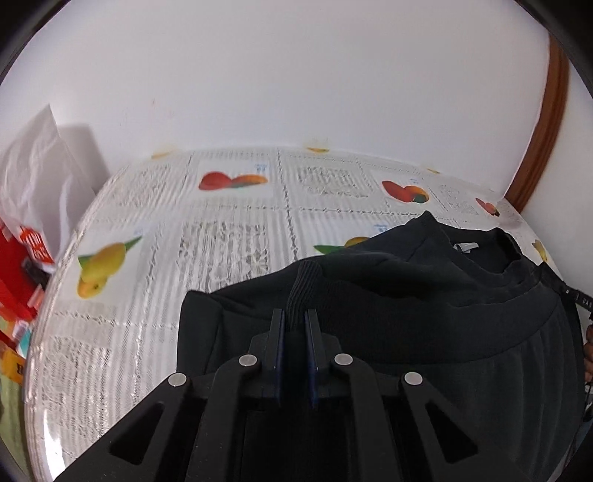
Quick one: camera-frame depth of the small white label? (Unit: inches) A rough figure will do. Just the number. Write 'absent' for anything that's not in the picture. 8
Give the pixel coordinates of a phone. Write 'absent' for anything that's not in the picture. absent
